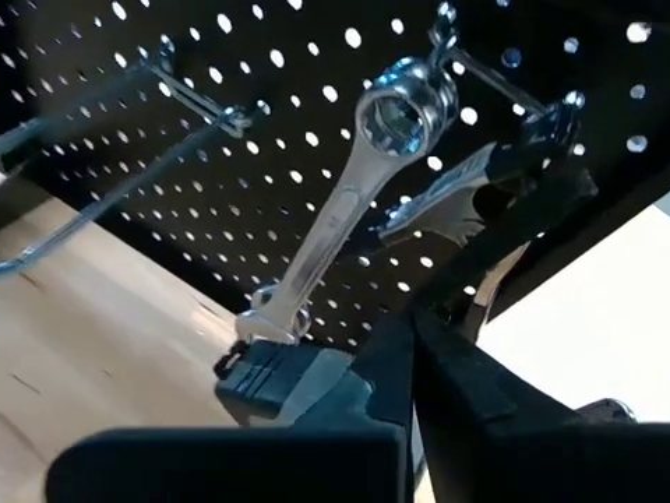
Question: Depth to the silver wrench located at (339, 211), please. Answer in millimeters.
Answer: I'd estimate 147 millimeters.

Question: Which object has the greater depth, the spot at pixel (36, 66) or the spot at pixel (190, 62)?
Answer: That's the spot at pixel (36, 66).

Question: please estimate depth for the spot at pixel (108, 127)
Answer in millimeters.
Answer: Its depth is about 266 millimeters.

Question: What's the depth of the spot at pixel (218, 417) in this frame? Answer in millimeters.
Answer: It's 303 millimeters away.

